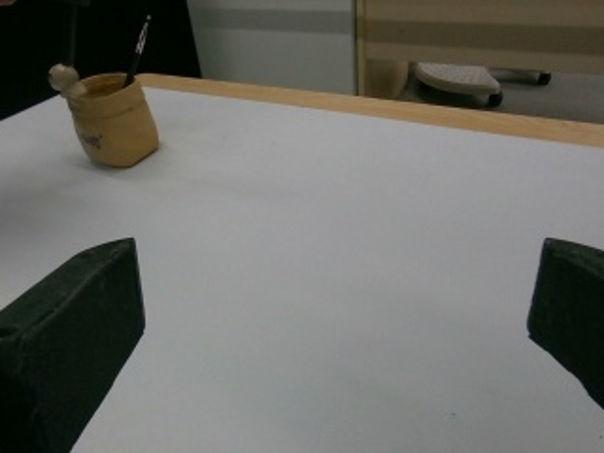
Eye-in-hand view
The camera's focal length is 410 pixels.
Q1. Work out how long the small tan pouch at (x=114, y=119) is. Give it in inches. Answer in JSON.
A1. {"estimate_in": 4.1}

